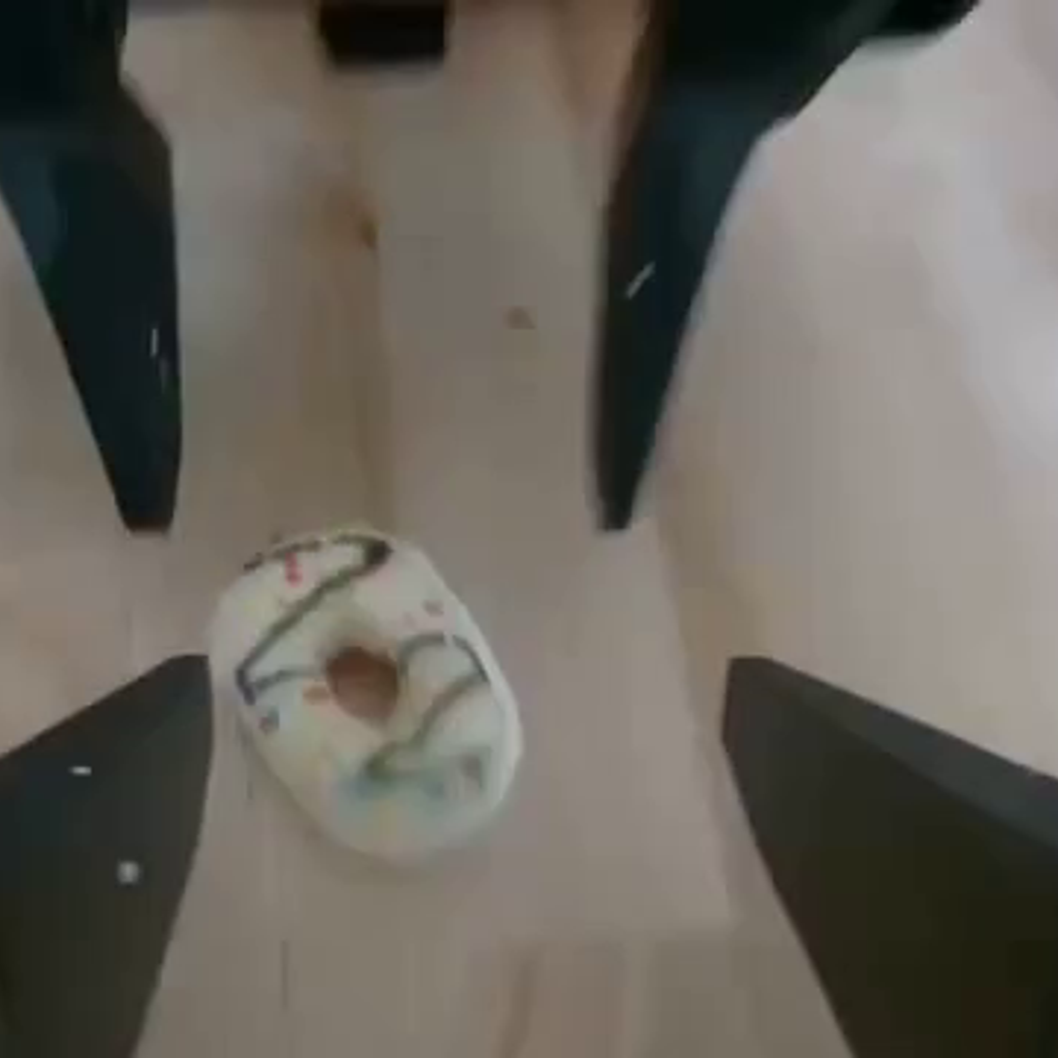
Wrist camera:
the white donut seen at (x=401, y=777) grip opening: 4 cm
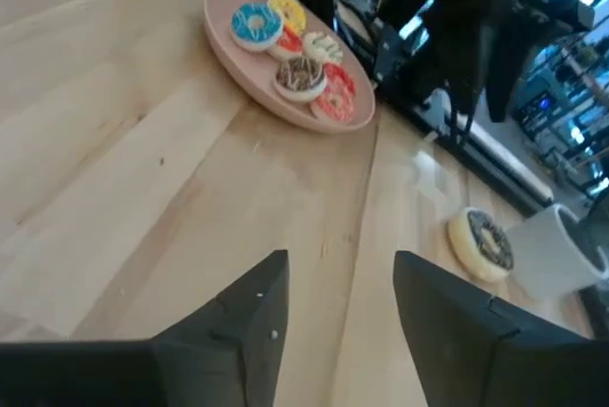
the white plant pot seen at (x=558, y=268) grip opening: 9 cm
